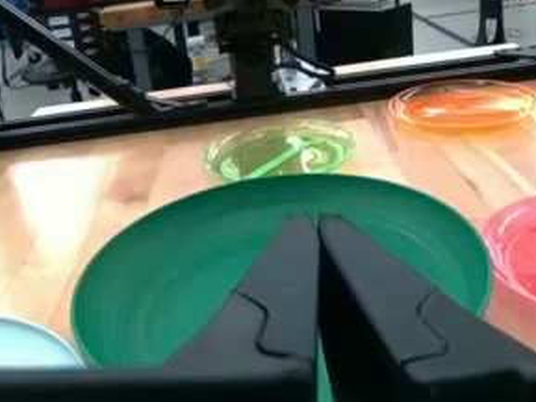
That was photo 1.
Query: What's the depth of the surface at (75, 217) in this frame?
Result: That's 0.545 m.
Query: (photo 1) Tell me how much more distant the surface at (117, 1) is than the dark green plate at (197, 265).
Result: By about 1.531 m.
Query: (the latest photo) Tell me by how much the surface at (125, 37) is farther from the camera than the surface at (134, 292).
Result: 1.729 m, approximately.
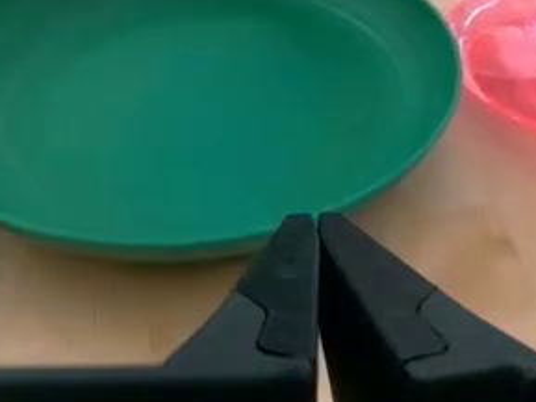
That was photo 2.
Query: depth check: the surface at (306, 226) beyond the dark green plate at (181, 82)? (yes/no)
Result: no
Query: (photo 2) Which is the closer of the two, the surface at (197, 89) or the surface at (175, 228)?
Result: Pretty sure it's the surface at (175, 228).
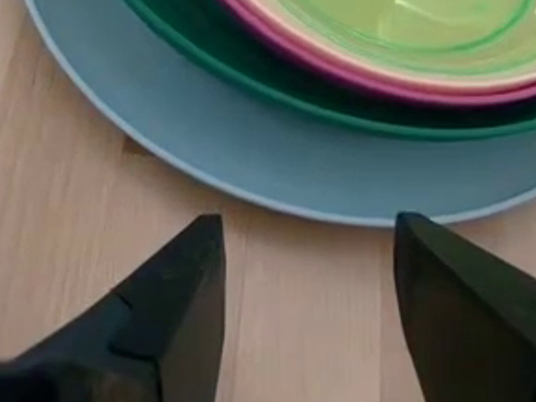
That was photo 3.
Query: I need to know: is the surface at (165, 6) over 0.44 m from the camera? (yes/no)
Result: no
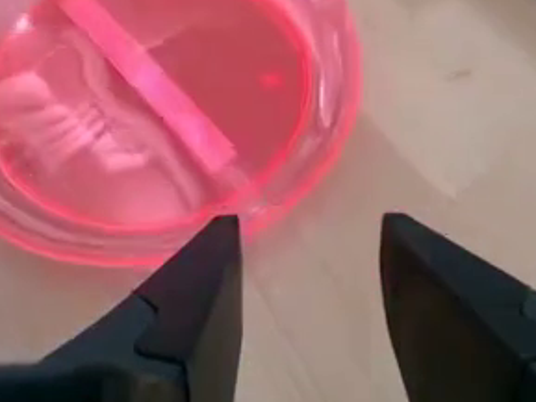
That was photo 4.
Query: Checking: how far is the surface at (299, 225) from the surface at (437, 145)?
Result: They're about 0.059 m apart.
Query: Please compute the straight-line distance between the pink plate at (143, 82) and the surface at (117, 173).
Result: About 0.038 m apart.
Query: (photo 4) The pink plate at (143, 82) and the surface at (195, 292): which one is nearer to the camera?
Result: The surface at (195, 292) is nearer the lens.
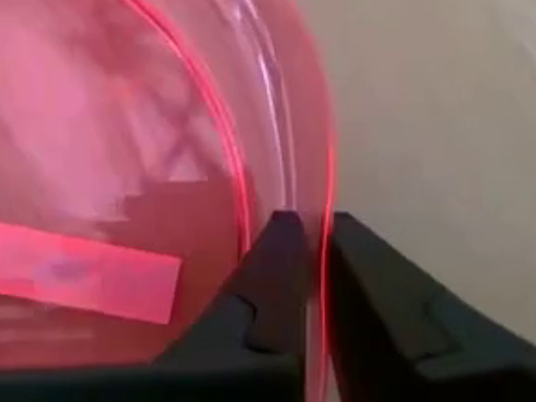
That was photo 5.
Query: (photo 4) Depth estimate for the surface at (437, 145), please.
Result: Maybe 0.216 m.
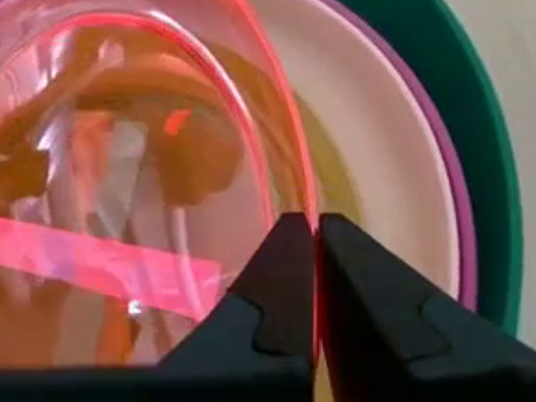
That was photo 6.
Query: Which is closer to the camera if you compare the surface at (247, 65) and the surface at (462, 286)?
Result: Pretty sure it's the surface at (462, 286).
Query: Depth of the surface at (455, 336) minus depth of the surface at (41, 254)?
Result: That's about -0.104 m.
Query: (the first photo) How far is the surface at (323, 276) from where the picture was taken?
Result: Roughly 0.086 m from the viewpoint.
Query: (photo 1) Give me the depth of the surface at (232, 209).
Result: I'd estimate 0.458 m.
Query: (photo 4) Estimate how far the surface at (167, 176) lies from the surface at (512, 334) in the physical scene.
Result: Roughly 0.153 m in a straight line.
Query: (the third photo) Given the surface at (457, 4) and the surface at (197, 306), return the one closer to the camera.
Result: The surface at (197, 306), I think.
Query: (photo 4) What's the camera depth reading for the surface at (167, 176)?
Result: Close to 0.206 m.
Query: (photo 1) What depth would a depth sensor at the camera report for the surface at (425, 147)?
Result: About 0.590 m.
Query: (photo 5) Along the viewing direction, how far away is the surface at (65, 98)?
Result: It's 0.112 m away.
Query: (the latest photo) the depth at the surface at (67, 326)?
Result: Depth: 0.166 m.
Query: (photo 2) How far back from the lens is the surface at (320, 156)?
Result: It's roughly 0.261 m from the lens.
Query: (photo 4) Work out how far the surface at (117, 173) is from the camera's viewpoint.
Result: About 0.206 m.
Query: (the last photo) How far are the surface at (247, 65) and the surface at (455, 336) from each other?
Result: About 0.110 m.
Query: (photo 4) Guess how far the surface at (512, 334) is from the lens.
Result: Roughly 0.067 m.
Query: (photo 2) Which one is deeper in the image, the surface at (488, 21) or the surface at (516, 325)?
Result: The surface at (488, 21) is more distant.
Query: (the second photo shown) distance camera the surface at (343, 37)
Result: 0.314 m, roughly.
